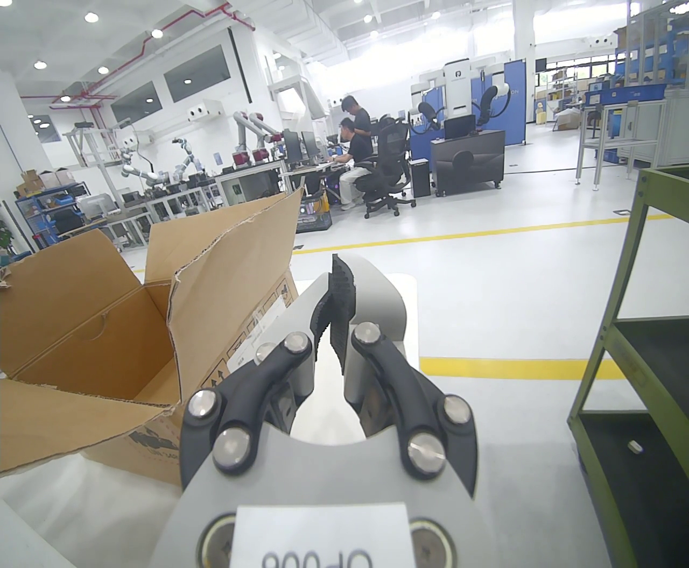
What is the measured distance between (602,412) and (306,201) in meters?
2.95

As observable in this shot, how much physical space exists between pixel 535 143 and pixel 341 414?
5.70 metres

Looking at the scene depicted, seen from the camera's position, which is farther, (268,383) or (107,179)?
(107,179)

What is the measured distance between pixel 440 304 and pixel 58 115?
798.3 cm

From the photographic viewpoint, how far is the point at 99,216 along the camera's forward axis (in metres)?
4.47

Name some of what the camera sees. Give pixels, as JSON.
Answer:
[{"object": "green cart", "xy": [626, 260]}]

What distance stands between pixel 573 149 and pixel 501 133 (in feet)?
5.72

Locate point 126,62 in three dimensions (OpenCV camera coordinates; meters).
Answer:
(-3.958, -4.205, 4.655)

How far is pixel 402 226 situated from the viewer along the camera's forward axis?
2387 mm

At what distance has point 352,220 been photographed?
2.88m

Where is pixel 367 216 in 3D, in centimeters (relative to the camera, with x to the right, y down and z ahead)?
(40.2, -68.9, 290.5)

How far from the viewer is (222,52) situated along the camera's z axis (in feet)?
16.15

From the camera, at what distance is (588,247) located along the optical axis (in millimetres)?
1506

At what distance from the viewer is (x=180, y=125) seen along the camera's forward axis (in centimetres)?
551.1

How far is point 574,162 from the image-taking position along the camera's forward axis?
2999 millimetres

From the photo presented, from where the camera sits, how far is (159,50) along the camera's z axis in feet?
14.85

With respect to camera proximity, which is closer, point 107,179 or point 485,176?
point 485,176
